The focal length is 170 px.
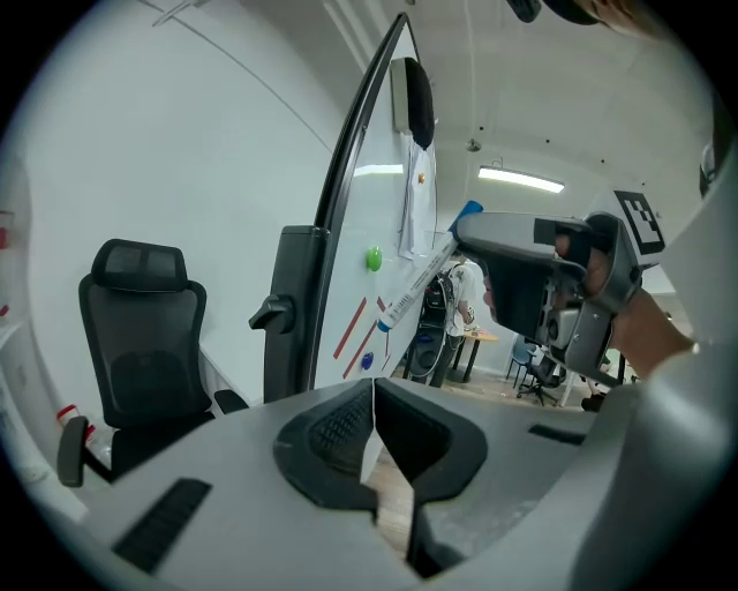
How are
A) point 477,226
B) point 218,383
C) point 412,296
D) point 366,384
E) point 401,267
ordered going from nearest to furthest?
point 366,384, point 477,226, point 412,296, point 401,267, point 218,383

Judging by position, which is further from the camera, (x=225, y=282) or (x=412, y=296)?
(x=225, y=282)

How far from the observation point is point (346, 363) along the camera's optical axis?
20.1cm

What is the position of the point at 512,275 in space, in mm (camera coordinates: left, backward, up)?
(-115, -117, 15)

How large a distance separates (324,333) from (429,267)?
0.106 meters

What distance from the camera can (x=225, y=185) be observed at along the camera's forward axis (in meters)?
0.559

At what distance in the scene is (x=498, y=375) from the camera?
9.738 feet

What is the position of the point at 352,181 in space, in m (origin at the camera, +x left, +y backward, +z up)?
(0.015, -0.135, 0.098)

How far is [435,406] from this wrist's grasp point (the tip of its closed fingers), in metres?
0.047

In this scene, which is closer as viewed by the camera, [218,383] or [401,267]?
[401,267]

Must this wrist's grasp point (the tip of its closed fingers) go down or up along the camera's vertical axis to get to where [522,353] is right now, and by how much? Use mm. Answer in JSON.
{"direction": "down", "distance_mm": 1097}

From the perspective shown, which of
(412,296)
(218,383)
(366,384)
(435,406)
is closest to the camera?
(435,406)

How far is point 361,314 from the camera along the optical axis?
21.4 centimetres

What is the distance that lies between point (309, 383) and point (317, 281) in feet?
0.250

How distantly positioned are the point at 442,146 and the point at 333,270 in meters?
3.417

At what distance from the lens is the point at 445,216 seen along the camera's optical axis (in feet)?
9.650

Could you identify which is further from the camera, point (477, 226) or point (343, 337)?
point (343, 337)

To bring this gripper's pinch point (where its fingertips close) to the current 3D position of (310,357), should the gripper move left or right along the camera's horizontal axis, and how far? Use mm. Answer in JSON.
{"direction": "left", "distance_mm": 48}

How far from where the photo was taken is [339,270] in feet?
0.490

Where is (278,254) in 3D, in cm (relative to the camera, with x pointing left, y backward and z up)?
(6.0, -10.5, 2.6)

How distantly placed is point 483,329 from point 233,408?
11.514 ft

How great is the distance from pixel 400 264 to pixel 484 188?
3.467 metres

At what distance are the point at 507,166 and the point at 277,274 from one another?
144.23 inches

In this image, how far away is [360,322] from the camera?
0.215 meters

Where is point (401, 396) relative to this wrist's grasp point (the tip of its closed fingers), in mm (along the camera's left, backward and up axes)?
(-8, 29, 1)

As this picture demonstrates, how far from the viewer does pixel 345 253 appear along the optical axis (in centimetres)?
15.3

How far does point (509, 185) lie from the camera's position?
230.9cm
